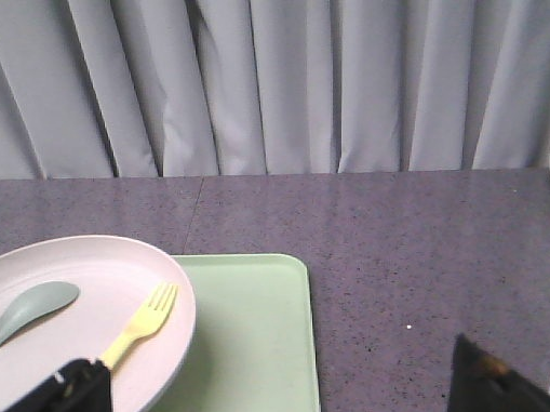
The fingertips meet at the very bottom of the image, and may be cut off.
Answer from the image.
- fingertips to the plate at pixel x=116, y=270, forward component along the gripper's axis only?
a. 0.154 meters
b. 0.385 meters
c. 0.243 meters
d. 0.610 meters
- b
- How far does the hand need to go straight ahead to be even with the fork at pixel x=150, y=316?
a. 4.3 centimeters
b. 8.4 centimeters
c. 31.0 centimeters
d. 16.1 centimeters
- c
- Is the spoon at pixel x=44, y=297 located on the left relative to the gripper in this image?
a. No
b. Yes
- b
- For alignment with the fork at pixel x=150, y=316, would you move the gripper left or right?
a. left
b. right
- a
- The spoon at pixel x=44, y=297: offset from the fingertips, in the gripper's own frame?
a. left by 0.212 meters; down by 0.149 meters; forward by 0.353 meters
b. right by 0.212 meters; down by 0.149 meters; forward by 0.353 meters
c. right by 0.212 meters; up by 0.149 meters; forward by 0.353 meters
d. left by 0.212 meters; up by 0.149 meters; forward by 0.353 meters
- a
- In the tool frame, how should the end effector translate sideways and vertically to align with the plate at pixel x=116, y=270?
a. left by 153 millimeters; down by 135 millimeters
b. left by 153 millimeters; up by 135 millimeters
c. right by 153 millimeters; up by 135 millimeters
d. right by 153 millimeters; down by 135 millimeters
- a
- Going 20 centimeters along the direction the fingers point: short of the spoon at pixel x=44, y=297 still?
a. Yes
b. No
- a
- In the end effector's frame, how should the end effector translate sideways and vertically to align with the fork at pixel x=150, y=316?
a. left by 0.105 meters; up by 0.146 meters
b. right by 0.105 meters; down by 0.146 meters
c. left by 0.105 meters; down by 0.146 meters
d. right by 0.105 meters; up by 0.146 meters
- c
